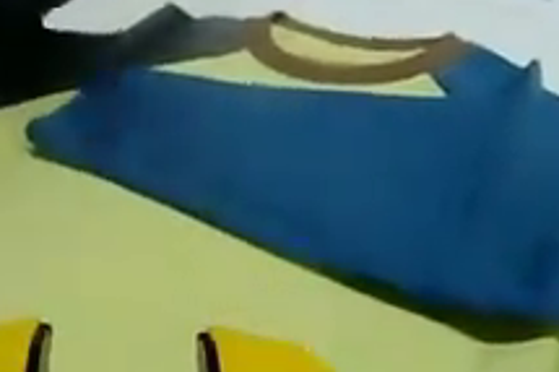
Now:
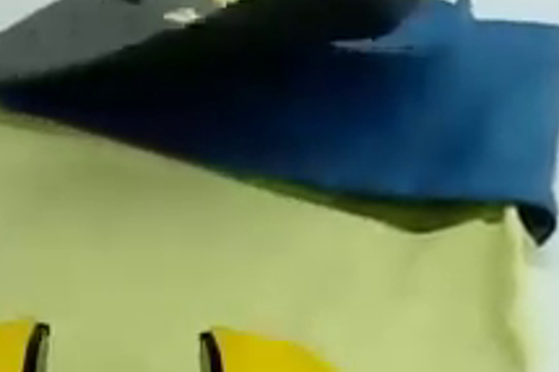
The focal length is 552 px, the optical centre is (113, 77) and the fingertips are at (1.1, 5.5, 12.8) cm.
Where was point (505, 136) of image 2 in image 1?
out of view
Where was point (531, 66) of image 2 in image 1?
out of view
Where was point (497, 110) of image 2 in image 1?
out of view
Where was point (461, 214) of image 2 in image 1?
[532, 328]
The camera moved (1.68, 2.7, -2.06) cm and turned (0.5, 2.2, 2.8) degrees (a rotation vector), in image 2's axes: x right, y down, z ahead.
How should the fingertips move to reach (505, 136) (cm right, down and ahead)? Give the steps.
In image 1: out of view, so can't triangulate
Depth ~ 15.9 cm
Right of the camera ~ 13.9 cm
Down from the camera ~ 2.1 cm
Offset = (right, down, depth) - fingertips = (13.9, 2.1, 15.9) - (1.1, 5.5, 12.8) = (12.8, -3.4, 3.1) cm
If I closed now, would that point be between the fingertips? no
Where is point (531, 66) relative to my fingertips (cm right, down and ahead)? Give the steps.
In image 1: out of view, so can't triangulate
Depth ~ 18.6 cm
Right of the camera ~ 17.8 cm
Down from the camera ~ -0.5 cm
Offset = (right, down, depth) - fingertips = (17.8, -0.5, 18.6) - (1.1, 5.5, 12.8) = (16.7, -6.0, 5.8) cm
If I closed now, would that point be between the fingertips? no
